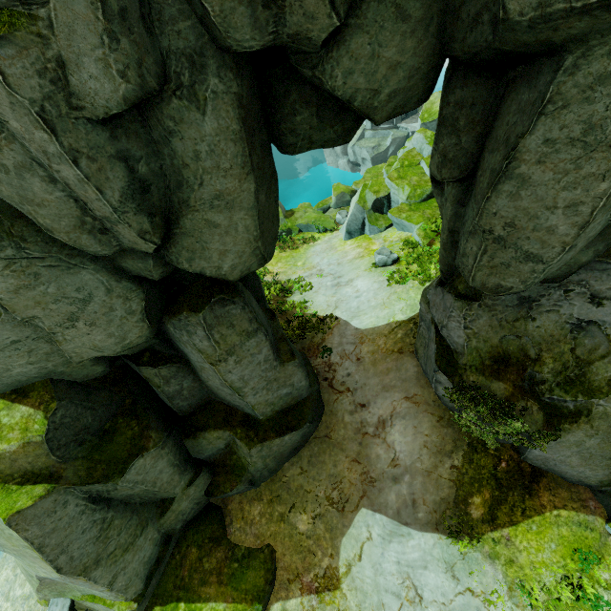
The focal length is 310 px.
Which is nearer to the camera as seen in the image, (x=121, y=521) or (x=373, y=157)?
(x=121, y=521)

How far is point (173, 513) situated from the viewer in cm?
970

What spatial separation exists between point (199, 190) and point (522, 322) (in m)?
7.29

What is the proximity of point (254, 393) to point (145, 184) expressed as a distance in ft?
22.5

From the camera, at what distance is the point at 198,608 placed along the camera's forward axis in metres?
8.69

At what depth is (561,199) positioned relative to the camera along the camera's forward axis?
4020 mm

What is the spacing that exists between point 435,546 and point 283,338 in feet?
24.9

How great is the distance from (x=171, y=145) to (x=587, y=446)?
33.4ft

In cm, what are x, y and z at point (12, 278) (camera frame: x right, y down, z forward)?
(-456, -42, 476)

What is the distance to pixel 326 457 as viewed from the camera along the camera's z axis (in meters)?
10.8

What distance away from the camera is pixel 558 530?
7.69 metres

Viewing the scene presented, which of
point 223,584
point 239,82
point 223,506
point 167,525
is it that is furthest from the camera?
point 223,506

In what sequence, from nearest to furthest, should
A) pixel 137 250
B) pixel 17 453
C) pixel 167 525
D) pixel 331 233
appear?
pixel 137 250
pixel 17 453
pixel 167 525
pixel 331 233

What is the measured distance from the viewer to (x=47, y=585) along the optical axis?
9047 millimetres

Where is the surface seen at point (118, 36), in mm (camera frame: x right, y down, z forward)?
(-1901, -2737, 3111)

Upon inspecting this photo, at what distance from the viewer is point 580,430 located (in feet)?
22.1

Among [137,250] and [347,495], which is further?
[347,495]

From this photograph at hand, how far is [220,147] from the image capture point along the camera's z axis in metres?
4.48

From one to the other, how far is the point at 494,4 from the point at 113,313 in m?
7.39

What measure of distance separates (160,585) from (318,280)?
46.2 feet

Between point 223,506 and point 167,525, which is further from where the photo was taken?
point 223,506

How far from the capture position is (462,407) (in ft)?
25.8

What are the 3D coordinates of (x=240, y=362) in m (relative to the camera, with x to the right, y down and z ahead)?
(-1.84, 1.59, 8.58)
